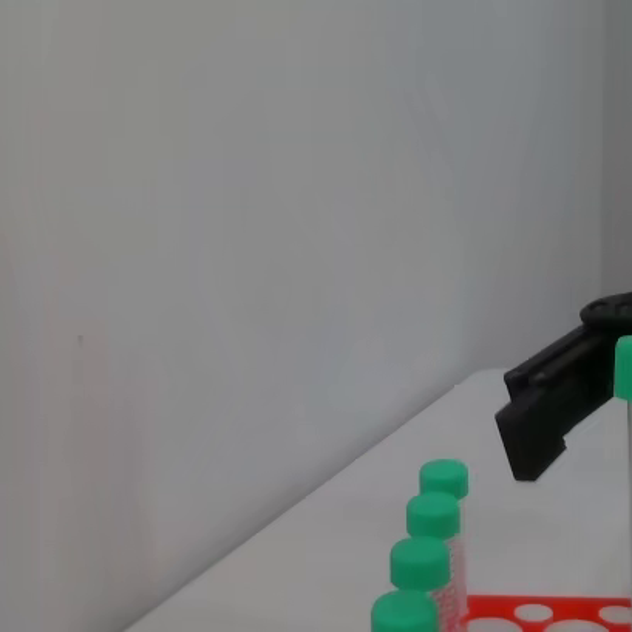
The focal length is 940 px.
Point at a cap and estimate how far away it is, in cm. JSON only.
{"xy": [417, 558], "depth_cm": 34.9}
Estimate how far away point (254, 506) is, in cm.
59.3
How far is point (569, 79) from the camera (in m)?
1.062
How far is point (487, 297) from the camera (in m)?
0.905
